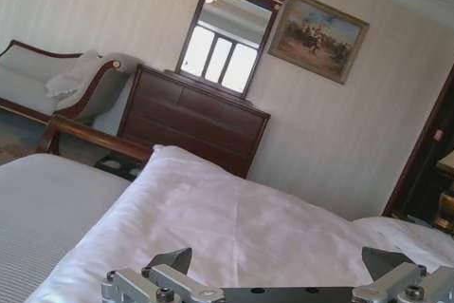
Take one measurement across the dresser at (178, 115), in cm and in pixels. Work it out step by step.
Physical span ≈ 112.1 cm
Edge pixels: (128, 98), (259, 142)
Apparent span = √((259 − 128)² + (142 − 98)²) = 138 px
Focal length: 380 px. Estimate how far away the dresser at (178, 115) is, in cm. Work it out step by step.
Depth = focal length × physical span ÷ apparent span = 380 × 112.1 ÷ 138 = 308.7 cm
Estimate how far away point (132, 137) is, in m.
3.063
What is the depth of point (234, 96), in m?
3.427
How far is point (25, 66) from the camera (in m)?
3.183
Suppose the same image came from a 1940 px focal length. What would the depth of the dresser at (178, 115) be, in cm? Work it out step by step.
Depth = focal length × physical span ÷ apparent span = 1940 × 112.1 ÷ 138 = 1575.9 cm
